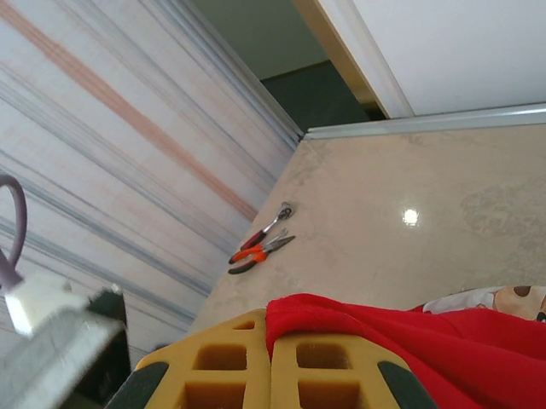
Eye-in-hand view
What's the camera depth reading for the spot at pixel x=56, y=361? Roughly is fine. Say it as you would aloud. Ten centimetres.
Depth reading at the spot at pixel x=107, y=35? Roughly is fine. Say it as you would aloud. Sixty-four centimetres.
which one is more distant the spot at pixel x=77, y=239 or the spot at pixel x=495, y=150 The spot at pixel x=77, y=239.
